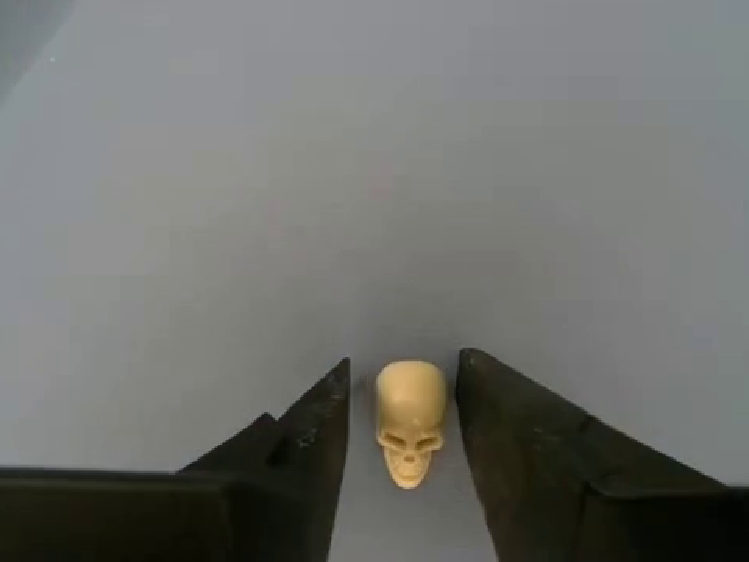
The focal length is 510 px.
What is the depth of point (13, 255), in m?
0.106
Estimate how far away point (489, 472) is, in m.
0.087
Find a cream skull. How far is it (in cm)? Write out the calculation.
Position in the image: (411, 380)
Edge pixels: (411, 361), (411, 487)
Size in the image = 487 - 361 = 126 px
True size: about 2.5 cm
Distance from the camera = focal length * true size / size in the image = 510 * 2.5 / 126 = 10.1 cm
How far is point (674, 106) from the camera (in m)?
0.096
